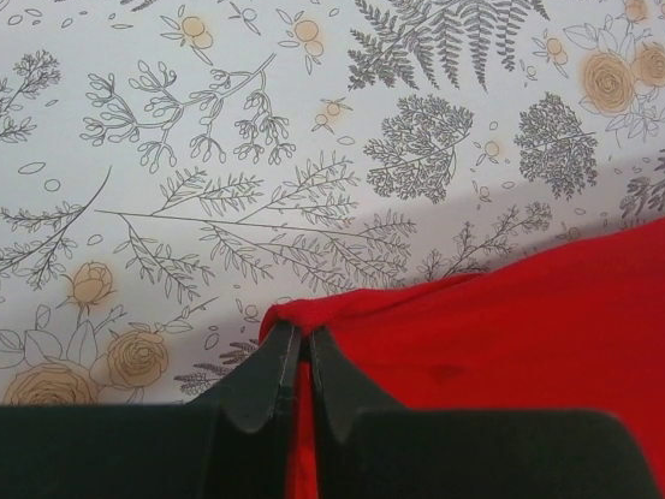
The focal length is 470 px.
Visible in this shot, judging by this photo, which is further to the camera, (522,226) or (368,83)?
(522,226)

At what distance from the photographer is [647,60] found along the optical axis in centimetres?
31.8

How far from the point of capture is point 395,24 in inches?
10.46

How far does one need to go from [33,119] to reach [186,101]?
0.069 meters

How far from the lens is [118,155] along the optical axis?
0.216 metres

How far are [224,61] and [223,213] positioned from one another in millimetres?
76

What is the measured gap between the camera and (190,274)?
0.220 m

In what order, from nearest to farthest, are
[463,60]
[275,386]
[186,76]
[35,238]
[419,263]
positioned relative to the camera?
[275,386], [35,238], [186,76], [419,263], [463,60]

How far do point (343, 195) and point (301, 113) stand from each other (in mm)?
47

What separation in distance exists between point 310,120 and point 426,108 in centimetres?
6.7

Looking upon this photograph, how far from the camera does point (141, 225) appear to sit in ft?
0.707

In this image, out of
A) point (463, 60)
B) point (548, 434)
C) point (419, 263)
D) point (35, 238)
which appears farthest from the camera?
point (463, 60)

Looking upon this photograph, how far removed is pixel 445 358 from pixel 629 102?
21.0cm

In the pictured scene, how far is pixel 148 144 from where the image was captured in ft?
0.722

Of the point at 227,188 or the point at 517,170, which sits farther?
the point at 517,170

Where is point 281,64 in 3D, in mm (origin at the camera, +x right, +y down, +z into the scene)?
(-26, -95, 244)

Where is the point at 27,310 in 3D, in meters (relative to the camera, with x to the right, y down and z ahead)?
(-0.134, 0.027, 0.197)

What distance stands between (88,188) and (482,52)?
22.8 cm

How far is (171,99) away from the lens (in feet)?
0.740

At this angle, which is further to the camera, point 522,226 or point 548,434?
point 522,226

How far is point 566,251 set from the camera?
265 millimetres

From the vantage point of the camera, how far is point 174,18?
230mm

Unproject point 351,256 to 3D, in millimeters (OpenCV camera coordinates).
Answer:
(10, 4, 245)
